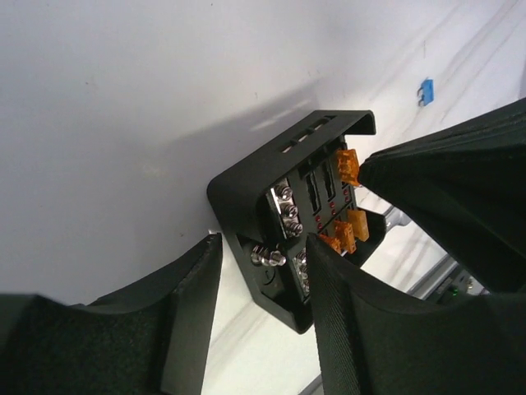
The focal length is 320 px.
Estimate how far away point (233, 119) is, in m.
0.145
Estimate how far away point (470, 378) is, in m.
0.033
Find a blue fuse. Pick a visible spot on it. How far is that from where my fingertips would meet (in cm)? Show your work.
Where the fingertips would meet: at (249, 237), depth: about 15.0 cm
Blue fuse: at (426, 92), depth: about 26.6 cm
Ahead = object depth - fingertip depth = 26.6 - 15.0 = 11.6 cm
Right of the fingertips: about 14.2 cm
Down from the fingertips: about -10.6 cm
Straight-line distance = sqrt(ahead^2 + right^2 + down^2) = sqrt(11.6^2 + 14.2^2 + (-10.6)^2) = 21.2 cm
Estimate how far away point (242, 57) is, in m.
0.141
